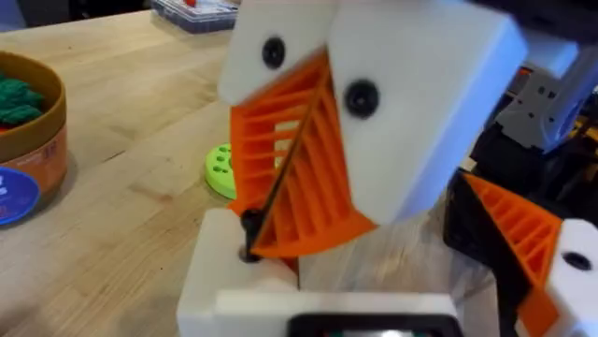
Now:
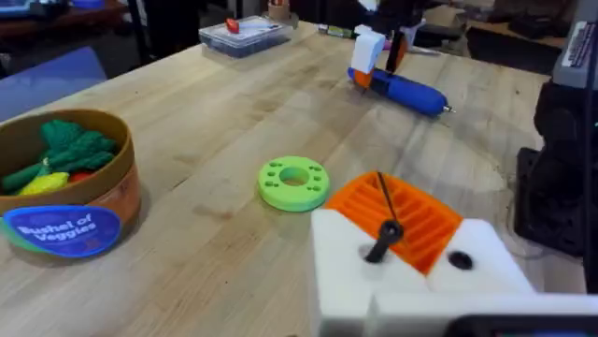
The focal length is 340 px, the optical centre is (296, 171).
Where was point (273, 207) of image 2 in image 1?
[219, 194]
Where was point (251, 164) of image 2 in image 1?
[198, 146]
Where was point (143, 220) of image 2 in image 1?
[67, 192]
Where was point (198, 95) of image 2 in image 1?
[144, 64]
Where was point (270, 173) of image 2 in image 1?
[219, 158]
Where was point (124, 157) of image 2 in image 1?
[54, 116]
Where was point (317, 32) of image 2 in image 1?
hidden
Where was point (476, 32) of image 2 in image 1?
hidden
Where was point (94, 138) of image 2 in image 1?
[18, 87]
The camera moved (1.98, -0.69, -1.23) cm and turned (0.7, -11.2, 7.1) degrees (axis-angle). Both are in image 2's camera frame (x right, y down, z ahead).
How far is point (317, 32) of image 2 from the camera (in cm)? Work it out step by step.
In image 1: hidden, so can't triangulate
Estimated depth ≈ 94.1 cm
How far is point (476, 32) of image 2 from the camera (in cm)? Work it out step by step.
In image 1: hidden, so can't triangulate
Estimated depth ≈ 155.3 cm
